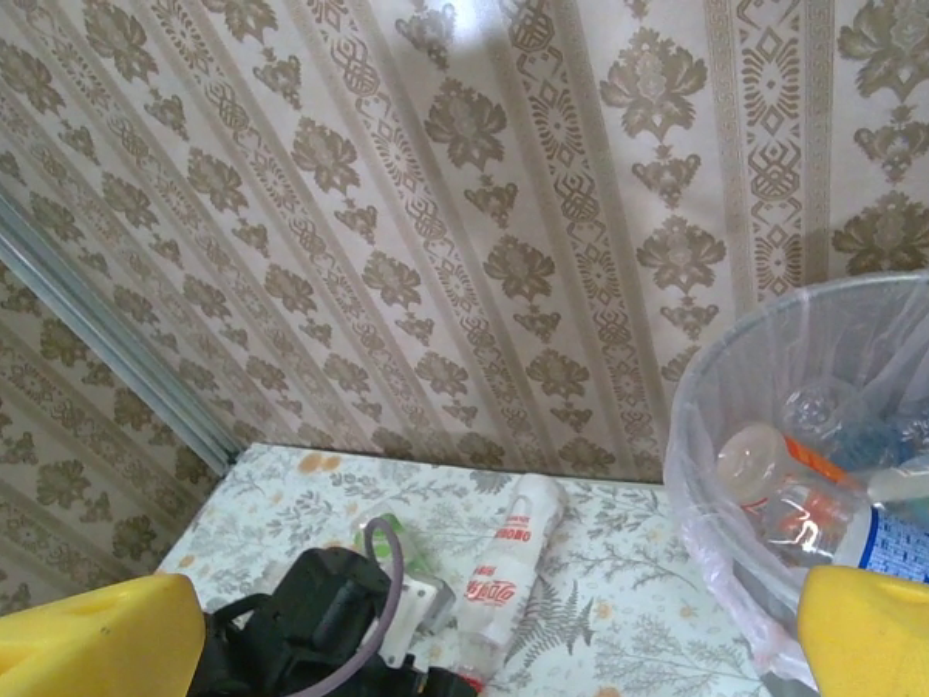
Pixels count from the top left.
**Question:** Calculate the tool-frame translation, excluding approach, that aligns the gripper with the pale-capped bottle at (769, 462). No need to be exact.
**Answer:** 18 cm right, 15 cm down

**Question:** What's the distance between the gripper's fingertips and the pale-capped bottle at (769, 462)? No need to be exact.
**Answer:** 34 cm

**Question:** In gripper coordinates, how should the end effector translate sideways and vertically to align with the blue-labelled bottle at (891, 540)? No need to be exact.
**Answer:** 20 cm right, 13 cm down

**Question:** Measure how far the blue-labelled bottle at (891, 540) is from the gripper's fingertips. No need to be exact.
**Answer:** 29 cm

